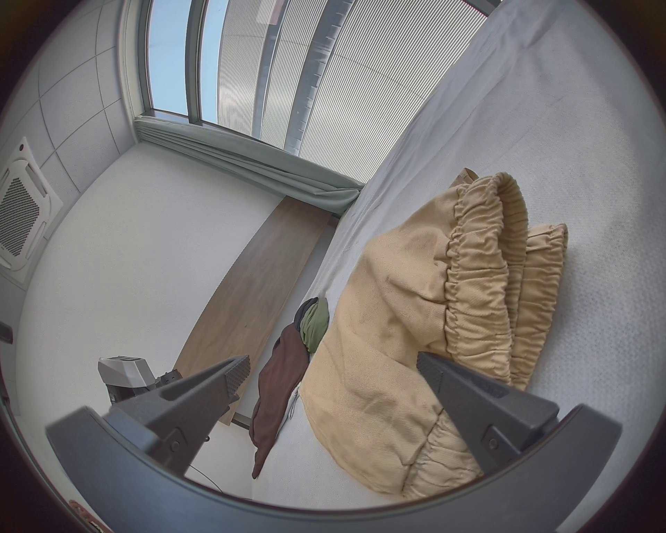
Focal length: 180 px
Query: Point (x=229, y=268) — depth? I need it in centimetres. Just the number.
Result: 100.8
Query: So how far away from us is point (x=322, y=204) in this picture? I need it in centimetres. Just the number.
Result: 121.3
Query: depth from camera for point (x=197, y=229)
I need it in centimetres. Just the number.
Result: 103.5
